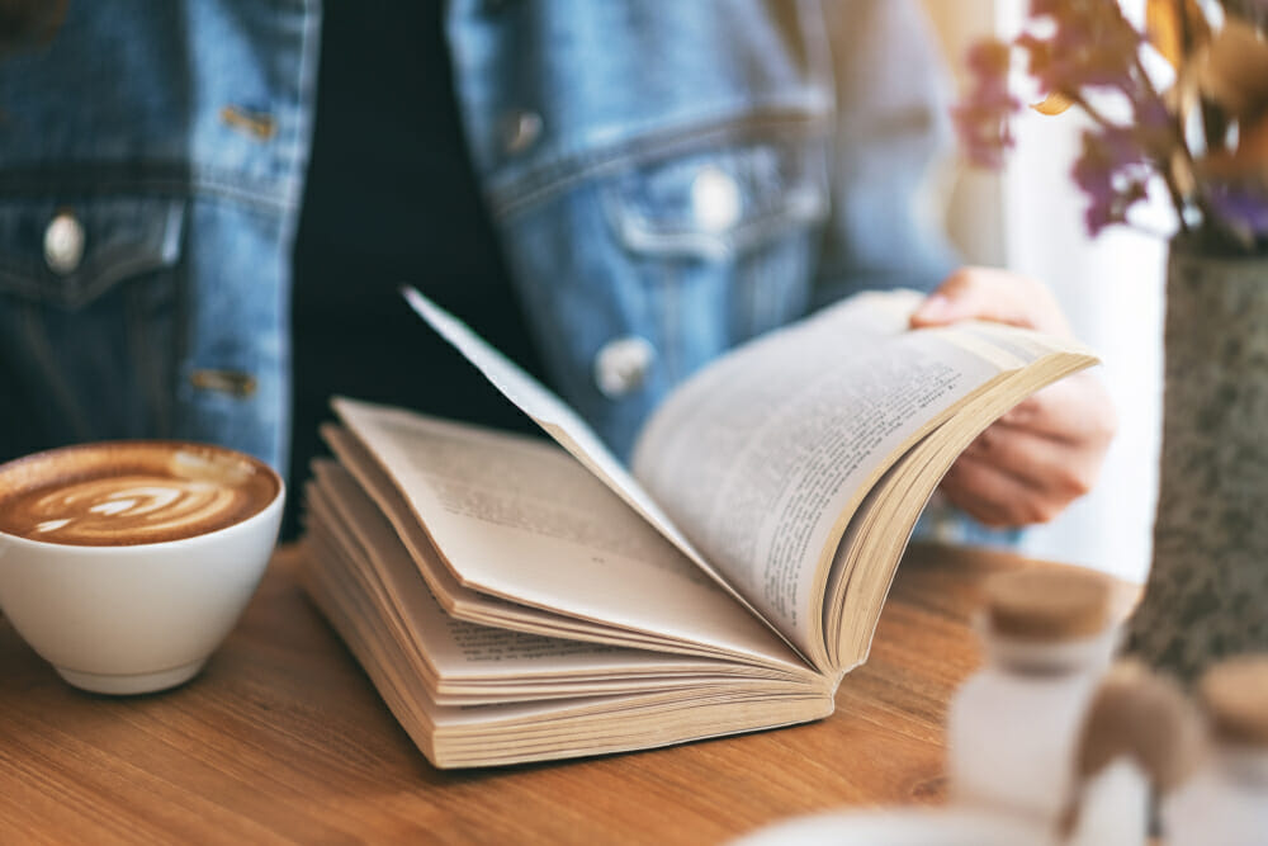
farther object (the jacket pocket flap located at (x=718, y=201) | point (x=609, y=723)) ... the jacket pocket flap located at (x=718, y=201)
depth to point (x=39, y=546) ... 37.9 cm
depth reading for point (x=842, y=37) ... 70.5 cm
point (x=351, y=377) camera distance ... 66.1 cm
